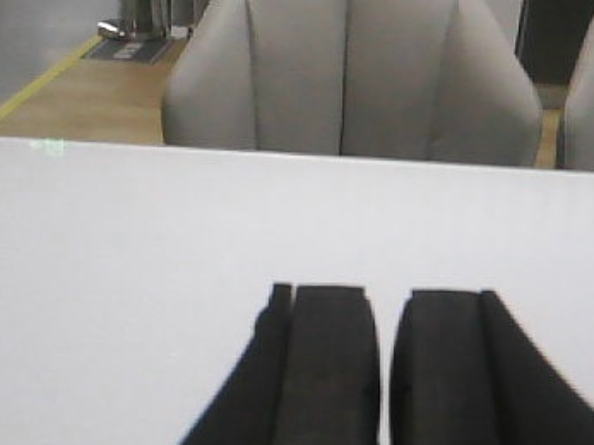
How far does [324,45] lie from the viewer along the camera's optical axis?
1138mm

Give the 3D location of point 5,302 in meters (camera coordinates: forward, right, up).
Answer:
(0.636, -0.206, -0.055)

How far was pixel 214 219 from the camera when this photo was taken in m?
0.755

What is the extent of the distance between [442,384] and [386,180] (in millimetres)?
756

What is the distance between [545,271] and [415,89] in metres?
0.494

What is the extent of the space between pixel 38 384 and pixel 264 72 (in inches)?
25.49

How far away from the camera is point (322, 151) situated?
117.1 centimetres

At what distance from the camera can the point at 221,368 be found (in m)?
0.569

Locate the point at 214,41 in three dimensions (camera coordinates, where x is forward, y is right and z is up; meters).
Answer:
(1.065, -0.104, 0.229)

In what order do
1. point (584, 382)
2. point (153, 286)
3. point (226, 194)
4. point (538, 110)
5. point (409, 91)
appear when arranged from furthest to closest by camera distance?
1. point (409, 91)
2. point (538, 110)
3. point (226, 194)
4. point (153, 286)
5. point (584, 382)

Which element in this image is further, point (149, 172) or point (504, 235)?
point (149, 172)

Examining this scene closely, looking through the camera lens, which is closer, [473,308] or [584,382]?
[473,308]

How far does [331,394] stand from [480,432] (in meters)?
0.016

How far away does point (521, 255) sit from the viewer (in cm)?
71.4

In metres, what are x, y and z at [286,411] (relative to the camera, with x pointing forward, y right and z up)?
(0.089, -0.001, -0.019)

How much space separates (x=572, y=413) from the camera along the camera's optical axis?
8.4cm

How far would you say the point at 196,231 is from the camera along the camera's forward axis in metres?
0.735

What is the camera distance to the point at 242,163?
870mm

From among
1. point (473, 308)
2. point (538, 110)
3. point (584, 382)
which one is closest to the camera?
point (473, 308)

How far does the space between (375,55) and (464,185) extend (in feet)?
1.183

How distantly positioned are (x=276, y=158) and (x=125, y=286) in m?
0.275

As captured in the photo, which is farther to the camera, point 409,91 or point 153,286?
point 409,91

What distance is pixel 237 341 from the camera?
1.957 ft
